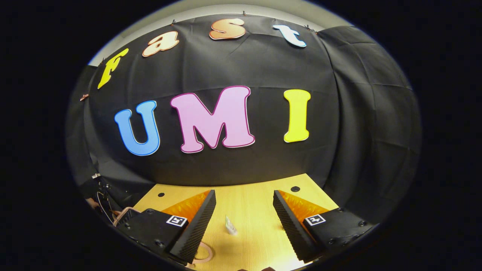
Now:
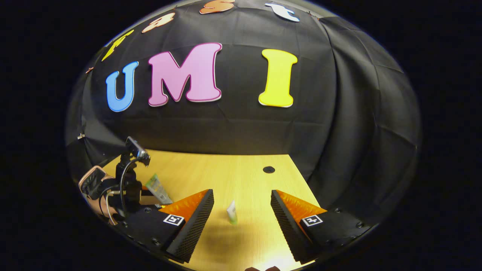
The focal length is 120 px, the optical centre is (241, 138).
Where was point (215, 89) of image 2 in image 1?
[249, 135]
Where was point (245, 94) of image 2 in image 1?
[272, 134]
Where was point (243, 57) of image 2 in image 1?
[268, 101]
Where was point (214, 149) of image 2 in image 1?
[248, 180]
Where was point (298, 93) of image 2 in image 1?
[312, 125]
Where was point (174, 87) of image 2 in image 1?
[209, 135]
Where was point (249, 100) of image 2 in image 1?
[275, 139]
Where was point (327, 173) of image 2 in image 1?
[337, 181]
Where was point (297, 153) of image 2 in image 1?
[312, 171]
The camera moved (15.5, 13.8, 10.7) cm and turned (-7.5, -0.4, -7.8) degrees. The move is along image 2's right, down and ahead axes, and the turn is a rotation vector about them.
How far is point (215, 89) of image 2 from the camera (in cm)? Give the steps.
Match in image 1: (249, 135)
Lens distortion: too large to triangulate
Estimated depth ≈ 45.1 cm
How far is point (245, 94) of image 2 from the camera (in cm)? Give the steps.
Match in image 1: (272, 134)
Lens distortion: too large to triangulate
Estimated depth ≈ 47.3 cm
